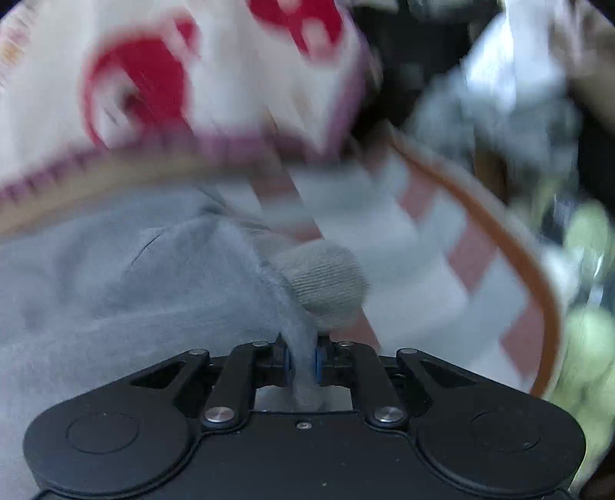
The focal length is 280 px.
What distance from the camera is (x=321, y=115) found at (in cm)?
37.4

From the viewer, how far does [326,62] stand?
0.308 m

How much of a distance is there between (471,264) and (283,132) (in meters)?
0.345

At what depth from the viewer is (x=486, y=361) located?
24.3cm

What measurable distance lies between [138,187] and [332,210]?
331 millimetres

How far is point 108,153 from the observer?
33.2 cm

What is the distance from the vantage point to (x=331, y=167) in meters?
0.503

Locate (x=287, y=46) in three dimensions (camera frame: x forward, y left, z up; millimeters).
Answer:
(318, 21, 314)

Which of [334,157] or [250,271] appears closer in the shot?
[250,271]

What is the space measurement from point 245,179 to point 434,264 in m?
0.330

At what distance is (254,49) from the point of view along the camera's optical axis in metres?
0.307

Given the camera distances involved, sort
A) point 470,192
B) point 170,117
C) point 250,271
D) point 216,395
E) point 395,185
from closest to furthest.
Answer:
point 216,395, point 250,271, point 470,192, point 170,117, point 395,185

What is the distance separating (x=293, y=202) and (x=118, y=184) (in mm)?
304

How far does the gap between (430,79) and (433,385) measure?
39.4cm

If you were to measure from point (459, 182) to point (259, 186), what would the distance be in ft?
1.006

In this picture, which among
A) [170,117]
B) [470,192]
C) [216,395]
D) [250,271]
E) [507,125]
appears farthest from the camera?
[170,117]

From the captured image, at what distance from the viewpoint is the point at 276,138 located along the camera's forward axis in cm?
43.5

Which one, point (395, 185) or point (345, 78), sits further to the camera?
point (395, 185)

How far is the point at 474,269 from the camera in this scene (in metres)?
0.278

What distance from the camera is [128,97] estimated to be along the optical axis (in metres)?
0.297

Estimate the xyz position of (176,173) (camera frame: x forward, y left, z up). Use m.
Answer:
(0.432, 0.212, 0.158)

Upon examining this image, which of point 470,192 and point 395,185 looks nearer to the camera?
point 470,192

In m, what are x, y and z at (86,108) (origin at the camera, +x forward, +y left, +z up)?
(0.280, 0.315, 0.232)
